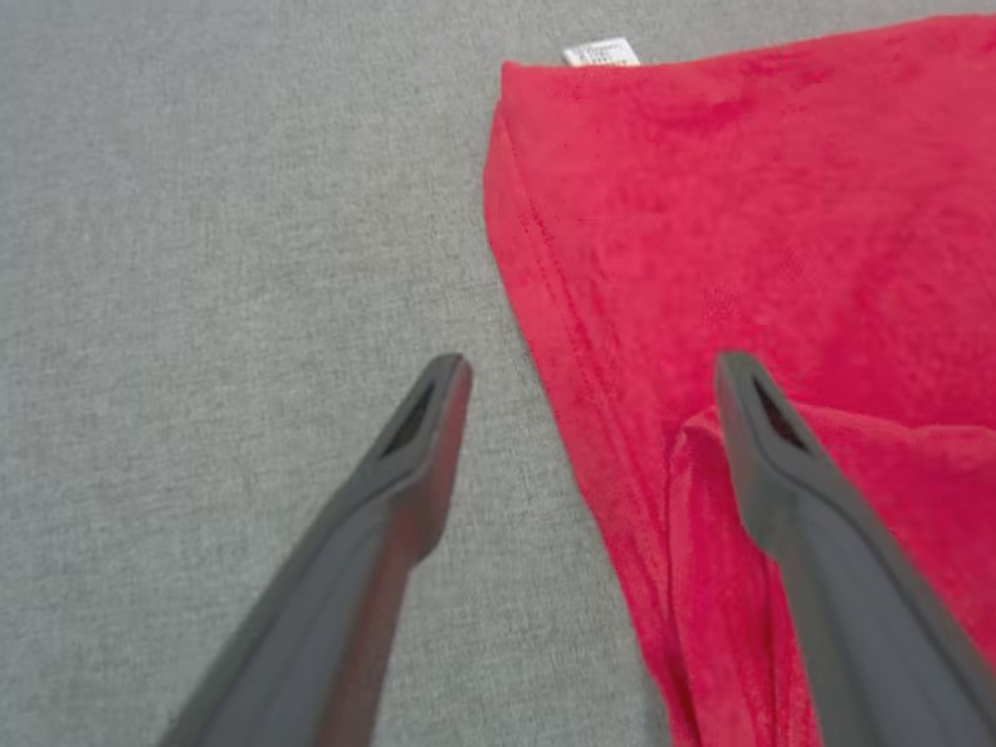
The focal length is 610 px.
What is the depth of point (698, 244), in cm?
19.3
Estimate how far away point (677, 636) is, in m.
0.144
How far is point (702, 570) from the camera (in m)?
0.146
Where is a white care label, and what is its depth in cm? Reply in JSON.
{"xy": [610, 50], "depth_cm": 23.4}
